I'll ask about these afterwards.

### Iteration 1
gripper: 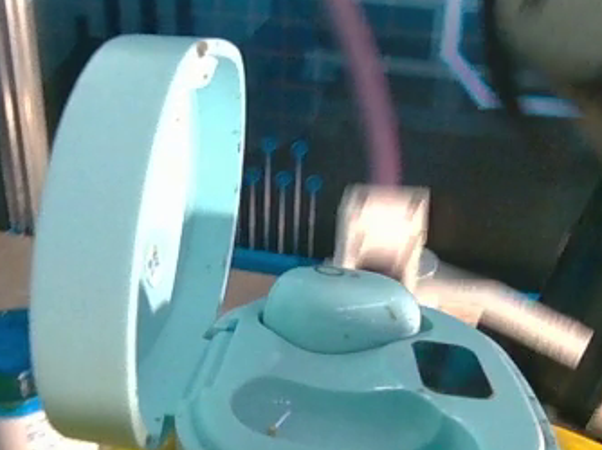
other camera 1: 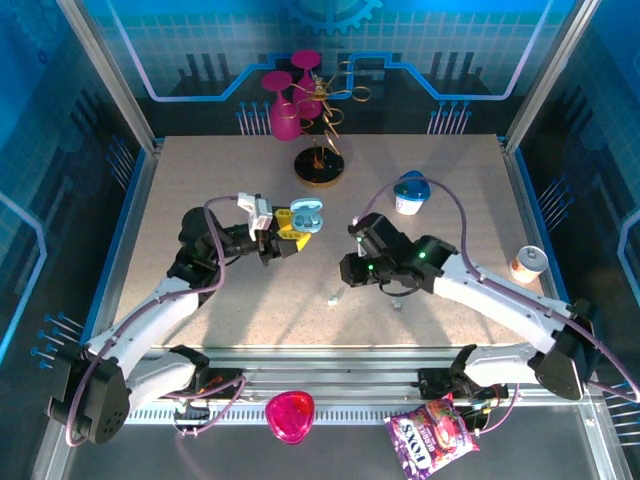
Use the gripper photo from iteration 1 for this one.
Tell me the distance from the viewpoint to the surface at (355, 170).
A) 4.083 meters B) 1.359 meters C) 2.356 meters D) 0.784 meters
D
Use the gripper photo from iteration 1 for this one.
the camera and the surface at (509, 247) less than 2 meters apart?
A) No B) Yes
B

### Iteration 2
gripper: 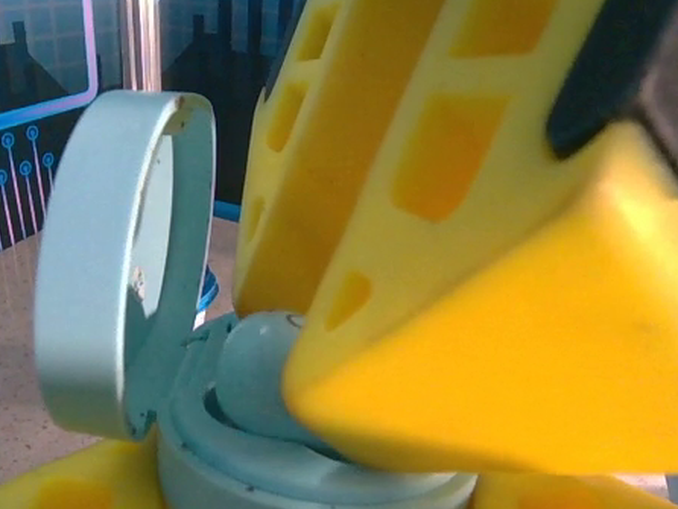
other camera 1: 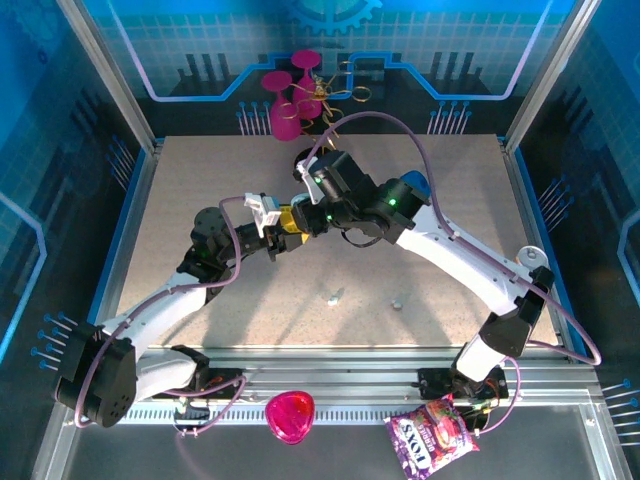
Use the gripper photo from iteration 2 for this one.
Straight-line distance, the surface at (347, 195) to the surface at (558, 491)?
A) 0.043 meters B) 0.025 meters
A
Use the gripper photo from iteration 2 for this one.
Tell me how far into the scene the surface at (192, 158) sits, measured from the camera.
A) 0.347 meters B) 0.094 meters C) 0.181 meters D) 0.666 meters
B
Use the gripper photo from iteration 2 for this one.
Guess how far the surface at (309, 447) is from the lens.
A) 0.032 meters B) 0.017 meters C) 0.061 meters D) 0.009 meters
C
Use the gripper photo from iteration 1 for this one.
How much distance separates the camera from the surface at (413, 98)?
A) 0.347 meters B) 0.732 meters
B
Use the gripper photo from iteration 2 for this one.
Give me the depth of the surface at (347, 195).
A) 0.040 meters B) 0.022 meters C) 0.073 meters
C
